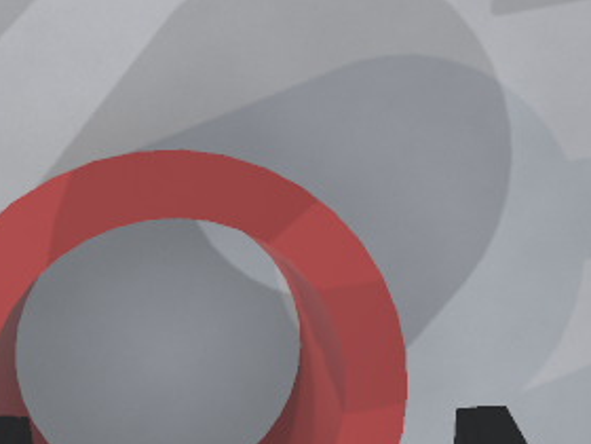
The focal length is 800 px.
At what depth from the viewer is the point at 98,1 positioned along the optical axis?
0.21 meters

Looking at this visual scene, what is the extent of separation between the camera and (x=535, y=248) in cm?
23.9

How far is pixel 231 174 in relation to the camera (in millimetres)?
171

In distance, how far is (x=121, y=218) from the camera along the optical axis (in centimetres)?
16.7

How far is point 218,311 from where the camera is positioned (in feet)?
0.72
